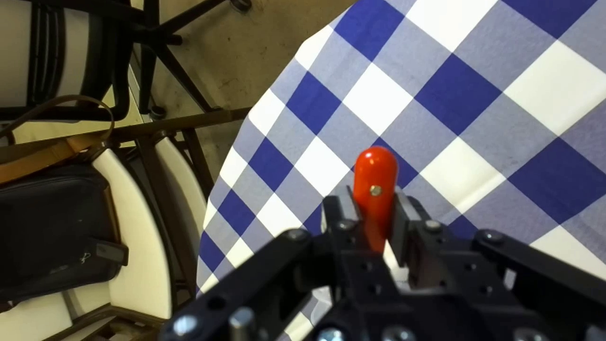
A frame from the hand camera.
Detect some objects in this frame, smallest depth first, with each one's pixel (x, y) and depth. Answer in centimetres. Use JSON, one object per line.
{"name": "checkered tablecloth", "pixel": [492, 113], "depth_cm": 24.5}
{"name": "black bag", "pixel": [59, 231], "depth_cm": 80.3}
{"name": "wooden chair", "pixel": [157, 174], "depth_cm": 91.5}
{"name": "black office chair", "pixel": [85, 47], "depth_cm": 93.3}

